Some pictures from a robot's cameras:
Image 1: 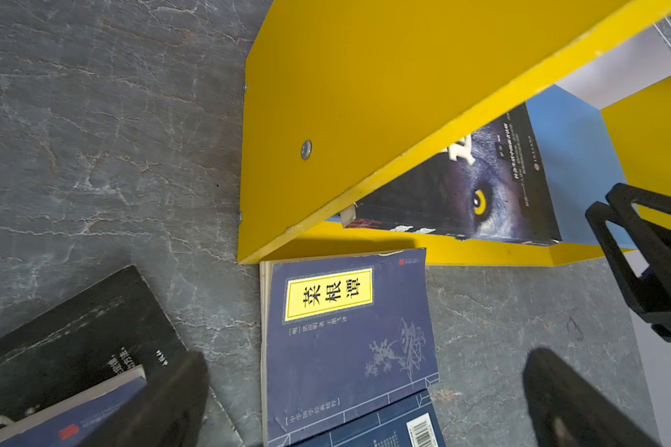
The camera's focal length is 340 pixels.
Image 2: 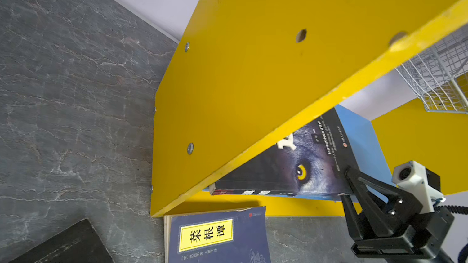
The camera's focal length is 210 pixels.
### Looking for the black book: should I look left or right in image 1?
right

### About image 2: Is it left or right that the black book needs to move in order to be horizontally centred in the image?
right

